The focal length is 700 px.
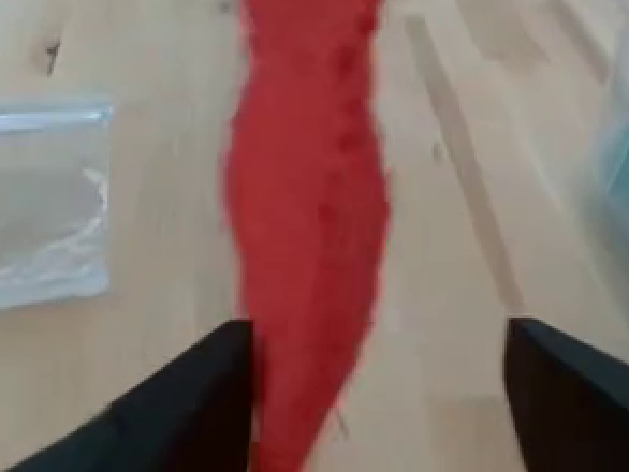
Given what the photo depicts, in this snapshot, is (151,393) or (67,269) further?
(67,269)

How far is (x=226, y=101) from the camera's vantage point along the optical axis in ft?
1.286

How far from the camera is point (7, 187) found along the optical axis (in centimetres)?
33.3

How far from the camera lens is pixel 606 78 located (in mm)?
429

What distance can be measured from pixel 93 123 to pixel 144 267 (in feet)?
0.359

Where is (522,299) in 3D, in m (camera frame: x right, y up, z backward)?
(0.092, -0.028, -0.304)

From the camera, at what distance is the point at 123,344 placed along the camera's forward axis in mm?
275

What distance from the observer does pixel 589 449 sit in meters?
0.079

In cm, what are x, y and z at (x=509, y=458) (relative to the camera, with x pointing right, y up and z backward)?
(7.1, -8.1, -25.1)

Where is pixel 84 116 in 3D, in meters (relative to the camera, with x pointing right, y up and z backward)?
(-0.125, 0.065, -0.375)

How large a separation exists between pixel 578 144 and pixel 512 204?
0.229ft

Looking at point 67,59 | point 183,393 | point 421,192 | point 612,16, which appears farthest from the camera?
point 612,16

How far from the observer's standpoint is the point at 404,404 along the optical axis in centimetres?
26.4

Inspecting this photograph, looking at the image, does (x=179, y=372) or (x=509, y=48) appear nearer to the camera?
(x=179, y=372)

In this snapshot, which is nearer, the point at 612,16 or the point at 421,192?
the point at 421,192

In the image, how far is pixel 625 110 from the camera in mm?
335

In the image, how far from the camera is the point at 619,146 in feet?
1.123

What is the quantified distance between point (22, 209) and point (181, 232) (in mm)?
77

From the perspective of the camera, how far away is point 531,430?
9.5 centimetres

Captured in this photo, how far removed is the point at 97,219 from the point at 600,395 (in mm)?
281

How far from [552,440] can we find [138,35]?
40.4 centimetres

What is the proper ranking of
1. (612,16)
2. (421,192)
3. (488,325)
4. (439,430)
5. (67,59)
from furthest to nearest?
(612,16) > (67,59) > (421,192) > (488,325) > (439,430)

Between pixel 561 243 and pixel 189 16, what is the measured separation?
27.9 centimetres
